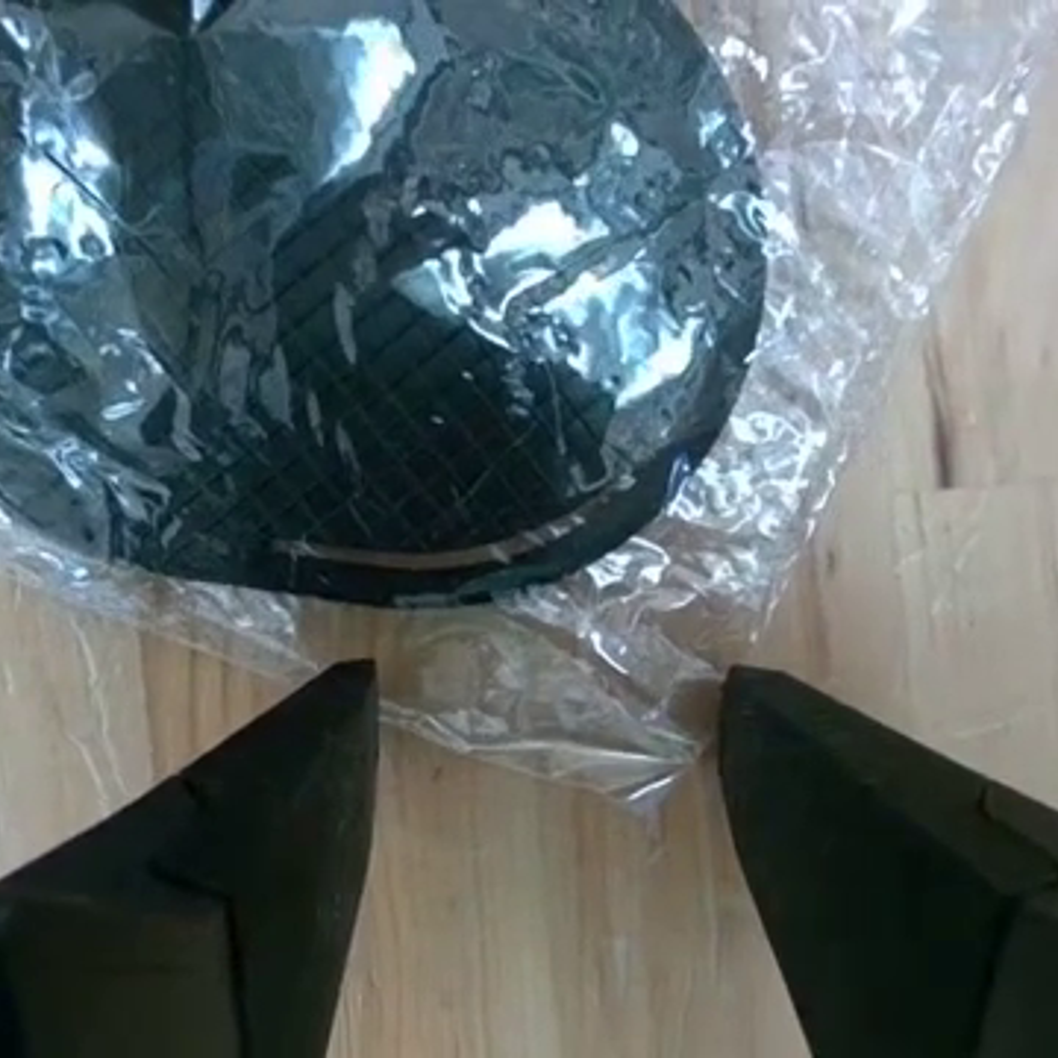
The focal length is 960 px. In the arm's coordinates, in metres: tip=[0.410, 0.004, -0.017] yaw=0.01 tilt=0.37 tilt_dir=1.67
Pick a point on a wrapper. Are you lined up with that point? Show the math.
Wrapper: pixel (330, 321)
Going straight down, the gripper lands at: (550, 696)
Error right in the image ≈ -0.024 m
Error up in the image ≈ 0.040 m
Image right, in the arm's axes = (cos(yaw), sin(yaw)) = (cos(0.01), sin(0.01)) = (1.000, 0.010)
Image up, in the arm's axes = (-sin(yaw), cos(yaw)) = (-0.010, 1.000)
Move = error right × image right + error up × image up = -0.024 × (1.000, 0.010) + 0.040 × (-0.010, 1.000) = (-0.024, 0.040) m
Target = tip + move = (0.410, 0.004) + (-0.024, 0.040) = (0.386, 0.044) m
Distance to move = √((-0.024)² + 0.040²) = 0.047 m
Lined up (within 0.02 m)? 0.047 ≥ 0.02, so no
